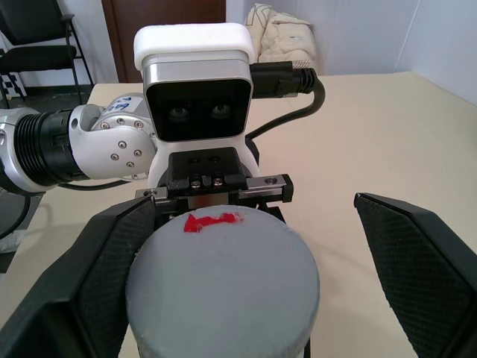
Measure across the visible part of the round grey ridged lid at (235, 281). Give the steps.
True size ≈ 4.8 cm
Edges: (127, 281), (318, 281)
Apparent size = 318 - 127 = 191 px
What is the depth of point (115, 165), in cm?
20.3
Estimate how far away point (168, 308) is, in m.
0.07
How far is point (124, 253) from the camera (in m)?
0.08
